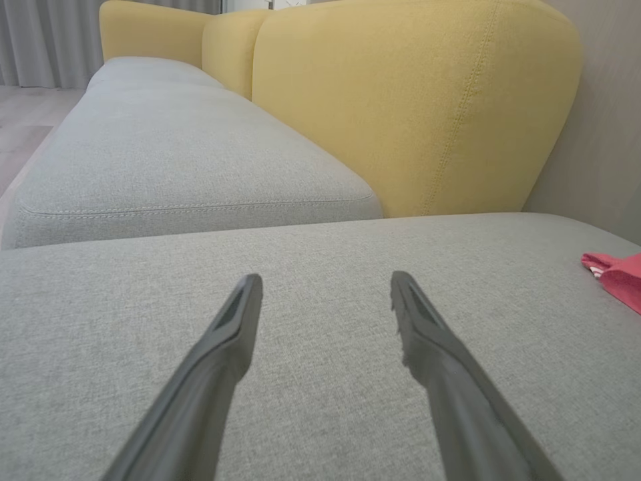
How far does the camera sit from the spot at pixel x=291, y=359? Roughly is fine.
Approx. 178 mm
Let me know the depth of the yellow backrest @ x=418, y=100. Roughly is fine.
Approx. 571 mm
the spot at pixel x=107, y=201 further than 750 mm from cam
True or false?
False
